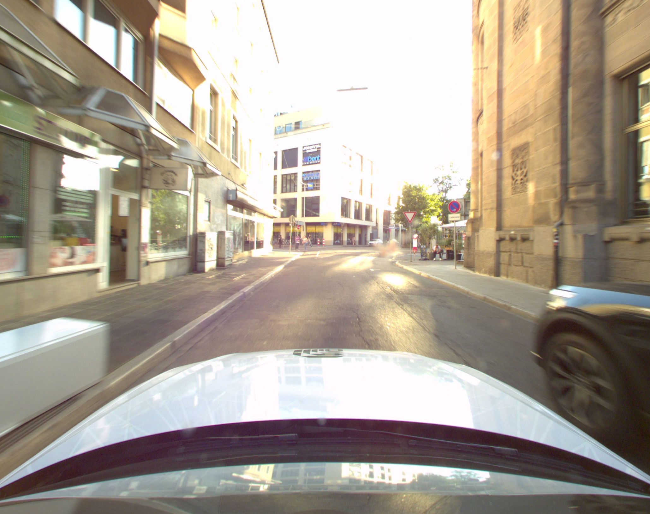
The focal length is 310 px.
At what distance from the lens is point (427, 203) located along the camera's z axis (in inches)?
1699

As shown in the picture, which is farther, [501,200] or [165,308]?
[501,200]

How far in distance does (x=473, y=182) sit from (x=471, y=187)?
254 millimetres

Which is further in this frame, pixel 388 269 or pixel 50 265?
pixel 388 269

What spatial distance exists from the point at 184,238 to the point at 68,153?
5.66m

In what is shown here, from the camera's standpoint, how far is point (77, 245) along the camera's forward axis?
593 cm

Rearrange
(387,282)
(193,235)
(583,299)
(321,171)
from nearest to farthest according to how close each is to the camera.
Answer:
(583,299), (387,282), (193,235), (321,171)

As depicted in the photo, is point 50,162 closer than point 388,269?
Yes

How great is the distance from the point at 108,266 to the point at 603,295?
8.30m

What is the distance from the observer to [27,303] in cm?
489

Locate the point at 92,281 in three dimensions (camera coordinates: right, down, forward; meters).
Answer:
(-4.88, 0.50, 6.28)

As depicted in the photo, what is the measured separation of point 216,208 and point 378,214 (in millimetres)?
57917

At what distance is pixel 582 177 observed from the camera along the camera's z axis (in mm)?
7989

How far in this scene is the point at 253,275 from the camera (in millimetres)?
11048

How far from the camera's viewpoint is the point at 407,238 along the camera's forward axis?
4499cm

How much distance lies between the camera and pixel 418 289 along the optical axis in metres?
8.94

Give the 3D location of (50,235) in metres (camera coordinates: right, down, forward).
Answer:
(-4.87, -0.37, 5.24)

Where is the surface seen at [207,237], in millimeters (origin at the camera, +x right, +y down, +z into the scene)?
(-4456, -727, 11403)

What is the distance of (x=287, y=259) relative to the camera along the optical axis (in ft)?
64.5

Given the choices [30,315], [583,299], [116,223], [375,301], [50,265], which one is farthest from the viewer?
[116,223]

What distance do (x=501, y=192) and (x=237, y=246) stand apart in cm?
1254

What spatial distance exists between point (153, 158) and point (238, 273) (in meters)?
4.78

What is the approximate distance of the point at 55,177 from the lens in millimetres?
5290
